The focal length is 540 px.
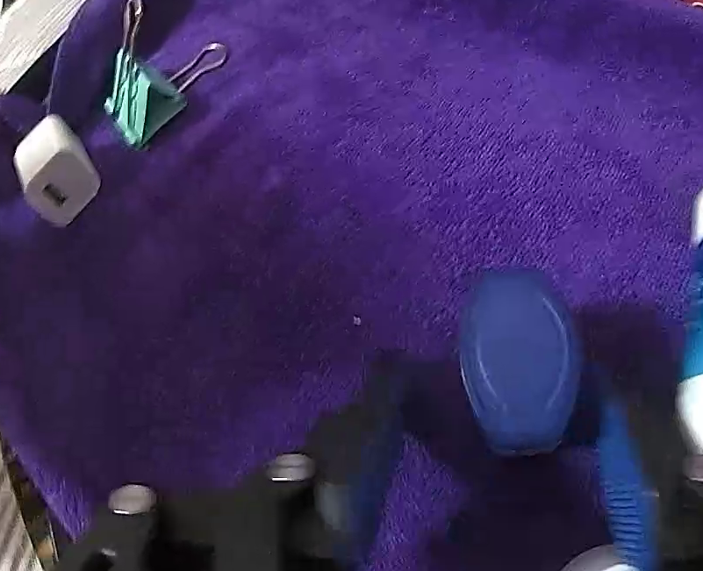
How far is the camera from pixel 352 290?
0.14m

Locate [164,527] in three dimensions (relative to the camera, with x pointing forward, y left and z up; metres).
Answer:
(0.078, 0.033, -0.039)

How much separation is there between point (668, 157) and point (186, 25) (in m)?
0.21

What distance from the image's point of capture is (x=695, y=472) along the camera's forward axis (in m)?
0.07

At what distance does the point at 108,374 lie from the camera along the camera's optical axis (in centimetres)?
15.7

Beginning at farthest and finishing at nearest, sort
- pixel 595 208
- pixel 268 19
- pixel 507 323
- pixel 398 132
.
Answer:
pixel 268 19 > pixel 398 132 > pixel 595 208 > pixel 507 323

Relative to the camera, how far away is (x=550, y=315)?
92 mm

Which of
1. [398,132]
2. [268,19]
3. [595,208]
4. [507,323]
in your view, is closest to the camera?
[507,323]

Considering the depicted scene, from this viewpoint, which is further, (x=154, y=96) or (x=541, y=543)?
(x=154, y=96)

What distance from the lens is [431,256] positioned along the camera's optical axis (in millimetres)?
142

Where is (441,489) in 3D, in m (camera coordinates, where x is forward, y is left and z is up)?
(0.118, -0.019, -0.048)

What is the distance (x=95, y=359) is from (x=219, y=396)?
51mm

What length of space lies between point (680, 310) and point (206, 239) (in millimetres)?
139

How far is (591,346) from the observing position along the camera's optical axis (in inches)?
4.71

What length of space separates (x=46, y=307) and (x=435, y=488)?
5.82 inches

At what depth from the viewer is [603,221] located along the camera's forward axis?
13.1 centimetres

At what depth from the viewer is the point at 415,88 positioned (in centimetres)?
16.8

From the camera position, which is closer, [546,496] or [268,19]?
[546,496]

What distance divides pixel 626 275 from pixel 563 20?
0.274 ft

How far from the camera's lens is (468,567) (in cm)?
10.8

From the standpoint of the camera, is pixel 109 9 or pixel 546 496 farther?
pixel 109 9

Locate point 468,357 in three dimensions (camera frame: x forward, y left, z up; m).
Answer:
(0.095, -0.021, -0.013)

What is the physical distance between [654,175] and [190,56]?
190mm
